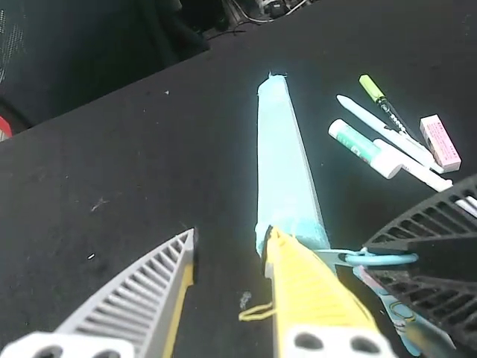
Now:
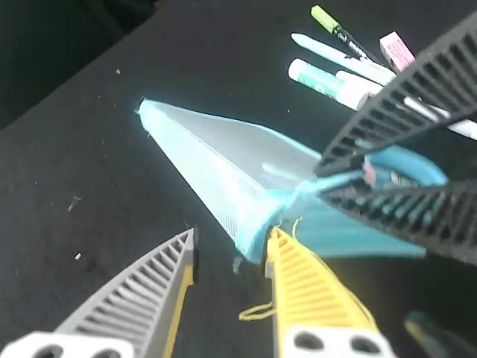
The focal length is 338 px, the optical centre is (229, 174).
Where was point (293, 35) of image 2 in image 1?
[338, 96]
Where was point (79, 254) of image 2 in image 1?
[93, 255]
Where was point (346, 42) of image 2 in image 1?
[388, 114]
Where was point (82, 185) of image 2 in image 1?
[110, 189]
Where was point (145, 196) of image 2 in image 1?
[168, 213]
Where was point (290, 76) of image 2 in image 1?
[329, 133]
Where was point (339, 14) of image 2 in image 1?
[385, 83]
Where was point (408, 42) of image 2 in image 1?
[448, 128]
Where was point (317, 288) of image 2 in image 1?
on the gripper
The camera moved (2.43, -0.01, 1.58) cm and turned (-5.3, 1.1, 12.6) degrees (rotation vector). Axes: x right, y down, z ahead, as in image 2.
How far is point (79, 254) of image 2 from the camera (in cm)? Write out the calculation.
Match in image 1: (93, 255)
Lens distortion: small
Without the rotation = (93, 255) rotated by (5.3, -1.1, -12.6) degrees = (106, 251)
Shift in x = 106 - 79 = 27 px
Pixels from centre = 106 - 229 = -123 px
Depth = (focal length * move right - pixels from centre * move ahead) / shift = (338 * 2.43 - (-123) * 1.58) / 27 = (821.34 - (-194.34)) / 27 = 1015.68 / 27 = 37.6 cm
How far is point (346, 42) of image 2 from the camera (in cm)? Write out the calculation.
Match in image 1: (388, 114)
Lens distortion: small
Without the rotation = (388, 114) rotated by (5.3, -1.1, -12.6) degrees = (364, 49)
Shift in x = 364 - 346 = 18 px
Pixels from centre = 364 - 229 = 135 px
Depth = (focal length * move right - pixels from centre * move ahead) / shift = (338 * 2.43 - 135 * 1.58) / 18 = (821.34 - 213.3) / 18 = 608.04 / 18 = 33.8 cm
